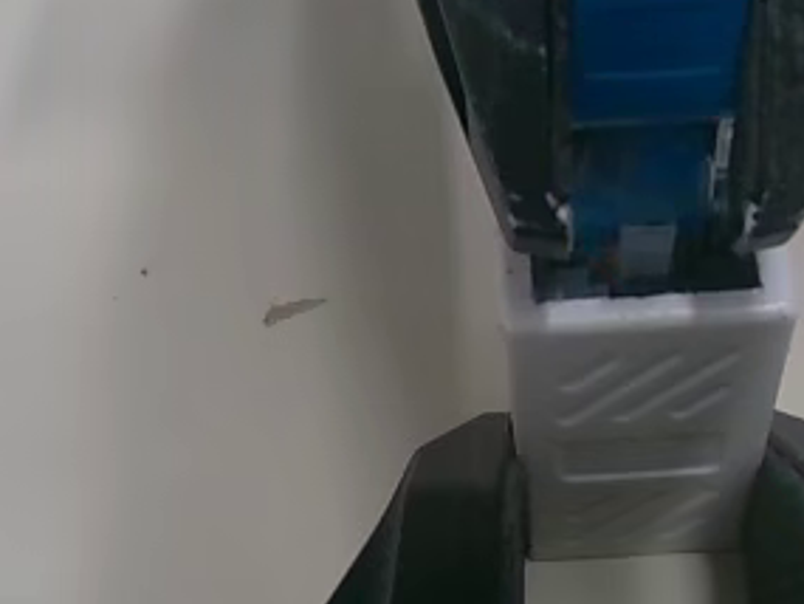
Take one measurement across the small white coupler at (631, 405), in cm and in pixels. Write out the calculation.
Physical size ~ 1.9 cm
Edges: (511, 409), (773, 401)
Size in pixels = sqrt((773 - 511)**2 + (409 - 401)**2) = 262 px
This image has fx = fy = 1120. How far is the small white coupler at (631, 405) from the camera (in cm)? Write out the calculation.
Distance = focal length * physical size / size in pixels = 1120 * 1.9 / 262 = 8.1 cm
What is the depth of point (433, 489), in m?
0.078
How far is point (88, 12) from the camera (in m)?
0.156
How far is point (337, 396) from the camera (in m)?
0.115
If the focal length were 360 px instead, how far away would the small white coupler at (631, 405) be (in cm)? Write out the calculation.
Distance = focal length * physical size / size in pixels = 360 * 1.9 / 262 = 2.6 cm
